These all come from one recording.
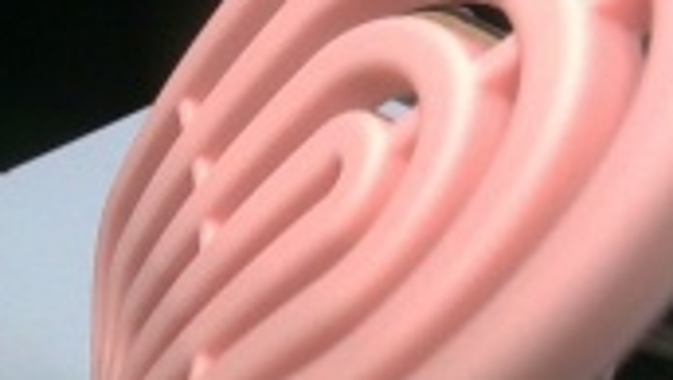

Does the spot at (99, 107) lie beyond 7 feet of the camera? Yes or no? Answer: no
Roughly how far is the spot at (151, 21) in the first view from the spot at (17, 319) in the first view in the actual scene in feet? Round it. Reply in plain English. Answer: The distance is about 3 feet.
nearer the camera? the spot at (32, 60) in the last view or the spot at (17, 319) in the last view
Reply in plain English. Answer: It looks like the spot at (17, 319) in the last view is nearer.
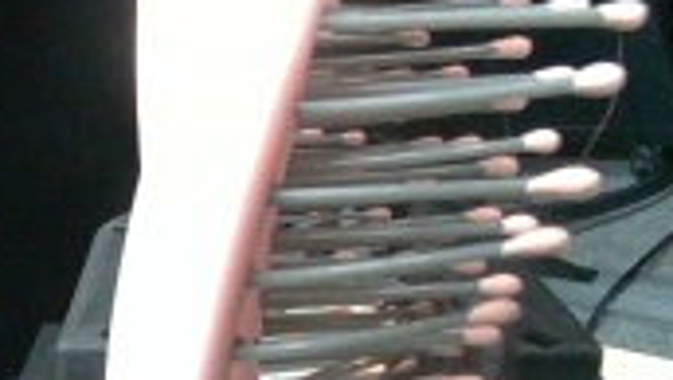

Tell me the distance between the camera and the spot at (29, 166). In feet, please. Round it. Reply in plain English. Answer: Approximately 4 feet.
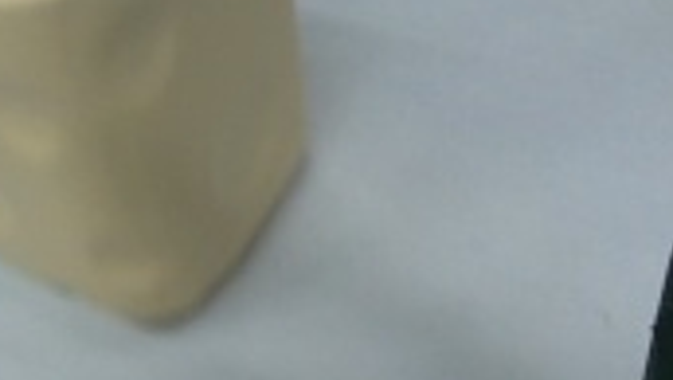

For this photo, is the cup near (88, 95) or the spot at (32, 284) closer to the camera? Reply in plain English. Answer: It's the cup near (88, 95).
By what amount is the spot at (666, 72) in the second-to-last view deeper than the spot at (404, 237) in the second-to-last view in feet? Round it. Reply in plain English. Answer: The gap is 5 feet.
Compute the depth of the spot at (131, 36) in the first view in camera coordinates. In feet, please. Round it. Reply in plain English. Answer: Approximately 4 feet.
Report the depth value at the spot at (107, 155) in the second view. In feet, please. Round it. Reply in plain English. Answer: Roughly 4 feet.
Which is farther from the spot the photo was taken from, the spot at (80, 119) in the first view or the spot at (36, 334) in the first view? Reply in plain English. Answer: I think the spot at (80, 119) in the first view.
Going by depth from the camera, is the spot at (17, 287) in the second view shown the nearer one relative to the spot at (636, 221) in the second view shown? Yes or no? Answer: yes
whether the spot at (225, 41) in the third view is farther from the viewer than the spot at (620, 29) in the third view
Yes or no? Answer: no
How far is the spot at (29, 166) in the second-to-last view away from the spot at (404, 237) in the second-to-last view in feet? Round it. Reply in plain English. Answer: Best guess: 4 feet.
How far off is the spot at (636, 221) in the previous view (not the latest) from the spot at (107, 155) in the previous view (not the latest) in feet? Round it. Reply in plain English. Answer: That's roughly 3 feet.
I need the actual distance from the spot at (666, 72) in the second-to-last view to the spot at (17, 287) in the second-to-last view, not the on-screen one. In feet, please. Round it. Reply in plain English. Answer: 4 feet or so.
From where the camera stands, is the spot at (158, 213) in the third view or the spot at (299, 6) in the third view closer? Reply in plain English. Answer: The nearer one is the spot at (158, 213) in the third view.
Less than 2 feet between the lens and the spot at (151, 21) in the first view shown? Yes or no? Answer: no
